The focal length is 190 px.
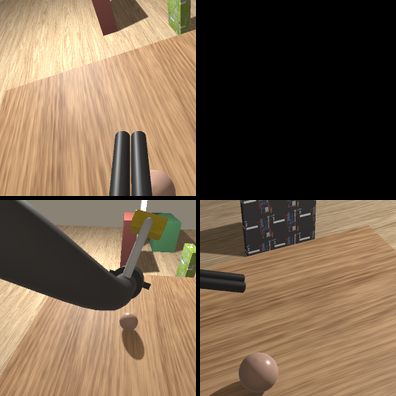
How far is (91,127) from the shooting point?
409 millimetres

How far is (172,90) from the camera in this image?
0.401 metres

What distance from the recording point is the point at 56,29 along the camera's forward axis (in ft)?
8.479

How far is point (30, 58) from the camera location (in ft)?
7.434

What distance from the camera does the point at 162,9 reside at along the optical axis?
7.082ft

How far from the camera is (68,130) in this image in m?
0.422

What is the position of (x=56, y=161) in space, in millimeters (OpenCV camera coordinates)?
(-75, 118, 384)

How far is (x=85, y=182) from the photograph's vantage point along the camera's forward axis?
0.339 m

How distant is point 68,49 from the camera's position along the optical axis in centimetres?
217.1

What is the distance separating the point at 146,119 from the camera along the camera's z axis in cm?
37.6
